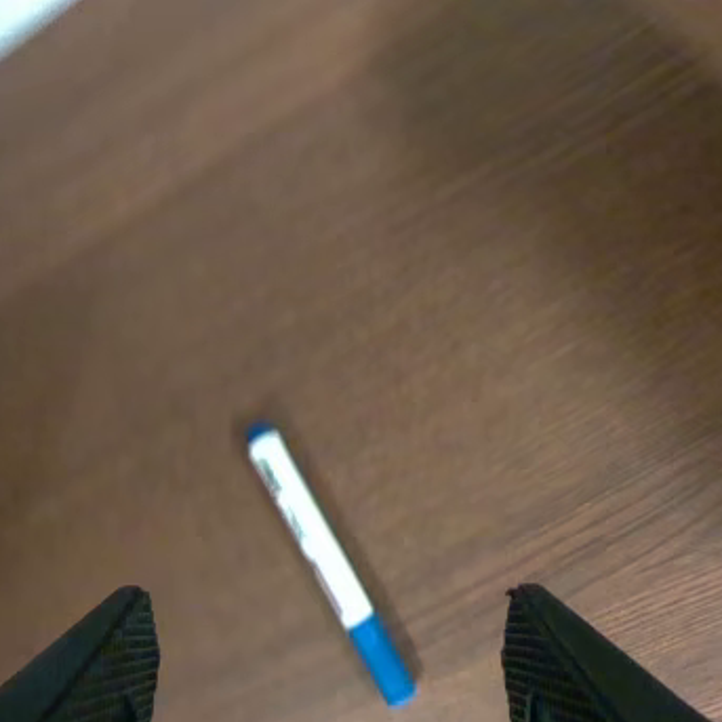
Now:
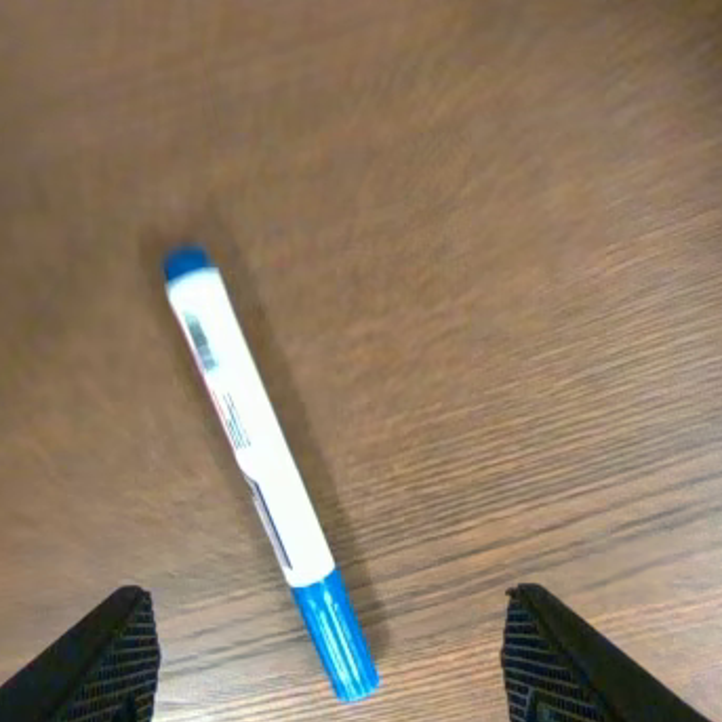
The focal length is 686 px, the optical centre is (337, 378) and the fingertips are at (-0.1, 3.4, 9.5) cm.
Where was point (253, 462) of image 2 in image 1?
[311, 547]
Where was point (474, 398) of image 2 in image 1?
[445, 487]
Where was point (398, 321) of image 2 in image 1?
[390, 444]
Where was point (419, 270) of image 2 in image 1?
[397, 412]
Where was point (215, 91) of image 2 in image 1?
[265, 332]
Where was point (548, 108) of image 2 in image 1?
[454, 305]
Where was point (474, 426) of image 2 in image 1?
[449, 505]
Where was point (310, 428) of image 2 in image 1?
[346, 522]
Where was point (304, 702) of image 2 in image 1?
[369, 720]
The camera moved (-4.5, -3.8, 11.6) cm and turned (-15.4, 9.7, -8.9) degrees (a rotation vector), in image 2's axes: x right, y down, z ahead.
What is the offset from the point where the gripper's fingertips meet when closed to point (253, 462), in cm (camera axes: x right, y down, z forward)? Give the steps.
In image 1: (311, 547)
Lens distortion: small
Without the rotation = (311, 547) rotated by (15.4, -9.7, 8.9) degrees = (183, 346)
Shift in y = 346 - 462 = -116 px
Pixels from centre = 346 - 378 = -32 px
Depth = (focal length * move down - pixels from centre * move ahead) / shift = (686 * (-3.8) - (-32) * 11.6) / (-116) = (-2606.8 - (-371.2)) / (-116) = -2235.6 / (-116) = 19.3 cm
Right of the camera = (x - centre x) * depth / focal length = (253 - 337) * 19.3 / 686 = -2.4 cm
Down from the camera = (y - centre y) * depth / focal length = (462 - 378) * 19.3 / 686 = 2.4 cm
Offset = (right, down, depth) - fingertips = (-2.4, 2.4, 19.3) - (-0.1, 3.4, 9.5) = (-2.3, -1.0, 9.8) cm
If I closed now, would that point be between the fingertips? no
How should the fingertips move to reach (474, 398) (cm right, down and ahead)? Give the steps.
In image 1: (445, 487)
Lens distortion: small
Without the rotation = (445, 487) rotated by (15.4, -9.7, 8.9) degrees = (324, 308)
Shift in x = 324 - 474 = -150 px
Pixels from centre = 324 - 337 = -13 px
Depth = (focal length * move right - pixels from centre * move ahead) / shift = (686 * (-4.5) - (-13) * 11.6) / (-150) = (-3087 - (-150.8)) / (-150) = -2936.2 / (-150) = 19.6 cm
Right of the camera = (x - centre x) * depth / focal length = (474 - 337) * 19.6 / 686 = 3.9 cm
Down from the camera = (y - centre y) * depth / focal length = (398 - 378) * 19.6 / 686 = 0.6 cm
Offset = (right, down, depth) - fingertips = (3.9, 0.6, 19.6) - (-0.1, 3.4, 9.5) = (4.0, -2.8, 10.1) cm
If I closed now, would that point be between the fingertips? no
